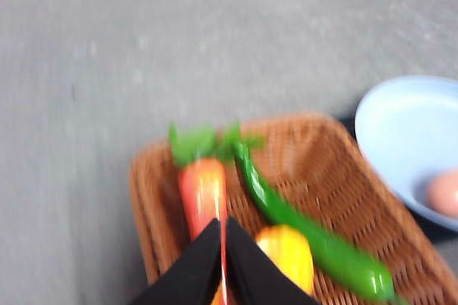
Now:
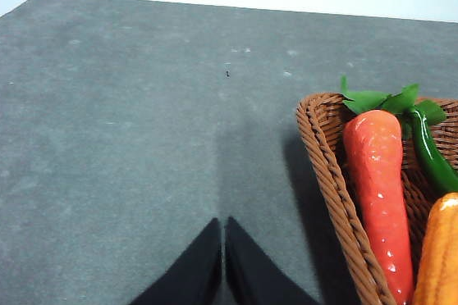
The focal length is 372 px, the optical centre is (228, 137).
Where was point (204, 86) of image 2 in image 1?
[48, 118]
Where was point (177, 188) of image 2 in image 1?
[31, 271]
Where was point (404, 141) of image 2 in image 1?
[235, 172]
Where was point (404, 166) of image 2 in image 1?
[241, 188]
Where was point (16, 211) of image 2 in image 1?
out of view
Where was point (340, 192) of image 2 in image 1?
hidden
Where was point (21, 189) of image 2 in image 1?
out of view
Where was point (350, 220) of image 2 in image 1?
out of view
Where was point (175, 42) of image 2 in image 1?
[7, 55]
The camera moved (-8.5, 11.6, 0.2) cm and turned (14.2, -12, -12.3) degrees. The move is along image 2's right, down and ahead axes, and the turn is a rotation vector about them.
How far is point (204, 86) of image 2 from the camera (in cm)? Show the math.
Match in image 1: (48, 118)
Lens distortion: small
Without the rotation = (48, 118) rotated by (-14.2, 12, 12.3) degrees = (133, 181)
Shift in y = 181 - 86 = 95 px
Pixels from centre = 181 - 137 = 44 px
Depth = (focal length * move down - pixels from centre * move ahead) / shift = (372 * 11.6 - 44 * 0.2) / 95 = (4315.2 - 8.8) / 95 = 4306.4 / 95 = 45.3 cm
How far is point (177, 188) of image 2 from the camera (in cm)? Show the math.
Match in image 1: (31, 271)
Lens distortion: small
Without the rotation = (31, 271) rotated by (-14.2, 12, 12.3) degrees = (73, 328)
Shift in y = 328 - 188 = 140 px
Pixels from centre = 328 - 137 = 191 px
Depth = (focal length * move down - pixels from centre * move ahead) / shift = (372 * 11.6 - 191 * 0.2) / 140 = (4315.2 - 38.2) / 140 = 4277 / 140 = 30.6 cm
